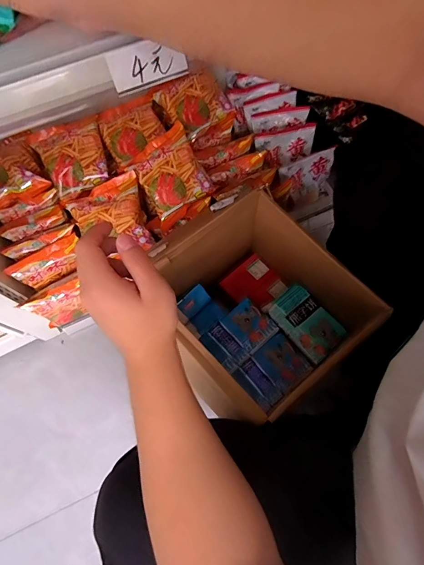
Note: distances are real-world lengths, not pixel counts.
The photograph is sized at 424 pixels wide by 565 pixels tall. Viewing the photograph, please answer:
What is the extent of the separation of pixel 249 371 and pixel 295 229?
0.254 metres

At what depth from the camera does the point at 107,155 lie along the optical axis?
712mm

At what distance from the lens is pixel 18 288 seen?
69.2 centimetres

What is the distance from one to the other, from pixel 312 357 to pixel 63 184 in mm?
559

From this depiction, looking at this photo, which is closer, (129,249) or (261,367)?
(129,249)

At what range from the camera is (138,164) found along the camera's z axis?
2.146ft

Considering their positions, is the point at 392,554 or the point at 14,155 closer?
the point at 392,554

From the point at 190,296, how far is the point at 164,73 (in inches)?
15.24

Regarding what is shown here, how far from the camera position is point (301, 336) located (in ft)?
2.082

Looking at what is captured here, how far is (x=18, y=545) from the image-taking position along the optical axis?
71.0cm

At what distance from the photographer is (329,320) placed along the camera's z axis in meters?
0.646

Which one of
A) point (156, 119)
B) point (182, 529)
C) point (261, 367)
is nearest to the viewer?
point (182, 529)

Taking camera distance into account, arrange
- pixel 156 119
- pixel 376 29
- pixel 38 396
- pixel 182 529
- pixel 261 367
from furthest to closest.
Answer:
1. pixel 38 396
2. pixel 156 119
3. pixel 261 367
4. pixel 182 529
5. pixel 376 29

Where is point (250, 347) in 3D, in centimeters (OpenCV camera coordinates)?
(6.8, 11.6, 63.0)

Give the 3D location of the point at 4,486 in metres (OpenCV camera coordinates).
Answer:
(-0.441, 0.434, 0.756)

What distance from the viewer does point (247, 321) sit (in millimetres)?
648

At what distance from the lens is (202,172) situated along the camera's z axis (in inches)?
26.61

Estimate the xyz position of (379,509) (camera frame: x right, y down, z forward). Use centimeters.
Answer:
(14.3, 19.4, 30.4)

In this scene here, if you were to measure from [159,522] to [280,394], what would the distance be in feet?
1.114

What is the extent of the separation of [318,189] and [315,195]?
0.054ft

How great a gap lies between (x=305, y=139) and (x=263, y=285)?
0.334 meters

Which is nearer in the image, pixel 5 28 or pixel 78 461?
pixel 5 28

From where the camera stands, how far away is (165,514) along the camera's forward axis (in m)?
0.298
